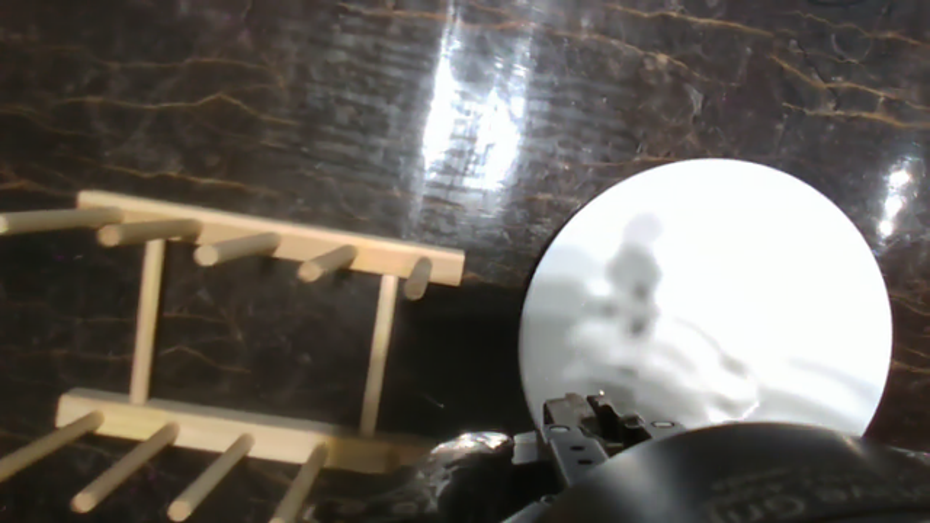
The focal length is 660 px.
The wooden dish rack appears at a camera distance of 36 centimeters.
